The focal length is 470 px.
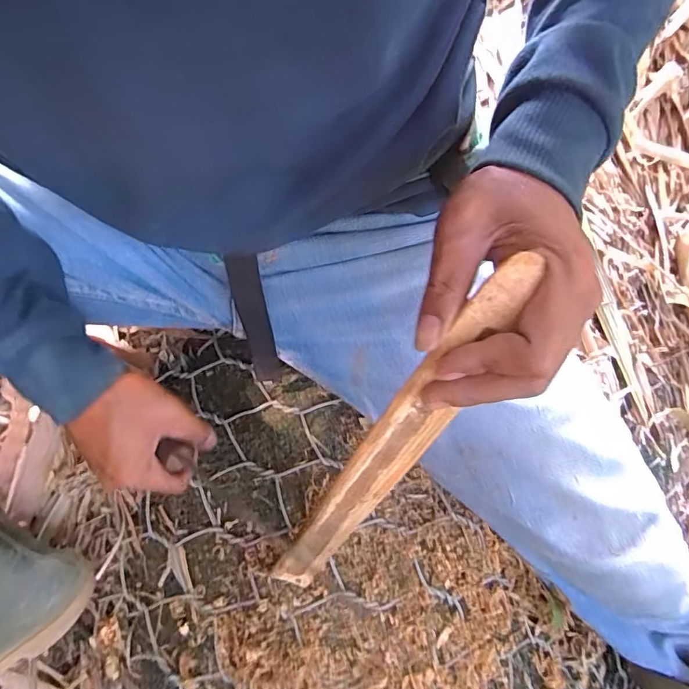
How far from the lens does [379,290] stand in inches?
13.98

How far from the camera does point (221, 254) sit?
326mm

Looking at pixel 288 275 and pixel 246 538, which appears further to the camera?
pixel 246 538

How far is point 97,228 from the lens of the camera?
0.36m

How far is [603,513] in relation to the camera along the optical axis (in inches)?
14.21

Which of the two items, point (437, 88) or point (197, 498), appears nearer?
point (437, 88)

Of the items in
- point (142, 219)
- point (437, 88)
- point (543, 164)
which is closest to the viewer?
point (543, 164)

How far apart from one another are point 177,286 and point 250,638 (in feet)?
0.97

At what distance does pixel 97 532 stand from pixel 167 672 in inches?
6.41

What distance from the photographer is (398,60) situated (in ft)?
0.79

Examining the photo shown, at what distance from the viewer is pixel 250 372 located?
1.494ft

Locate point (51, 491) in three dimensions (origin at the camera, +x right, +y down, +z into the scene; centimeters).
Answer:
(-31.2, 15.7, 49.6)

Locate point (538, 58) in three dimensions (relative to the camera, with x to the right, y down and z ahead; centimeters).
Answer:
(9.8, -14.4, 23.5)

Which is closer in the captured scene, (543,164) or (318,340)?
(543,164)

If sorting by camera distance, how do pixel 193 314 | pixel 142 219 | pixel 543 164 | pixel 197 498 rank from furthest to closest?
pixel 197 498 → pixel 193 314 → pixel 142 219 → pixel 543 164

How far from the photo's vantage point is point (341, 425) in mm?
440

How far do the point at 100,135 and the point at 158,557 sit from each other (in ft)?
1.21

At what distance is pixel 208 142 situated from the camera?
250 millimetres

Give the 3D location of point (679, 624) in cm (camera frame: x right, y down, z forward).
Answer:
(30.7, 25.7, 42.7)

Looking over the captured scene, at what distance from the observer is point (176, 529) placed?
435 mm

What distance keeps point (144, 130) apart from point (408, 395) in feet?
0.63

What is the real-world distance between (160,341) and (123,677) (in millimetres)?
314

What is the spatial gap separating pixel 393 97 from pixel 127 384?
0.25 metres
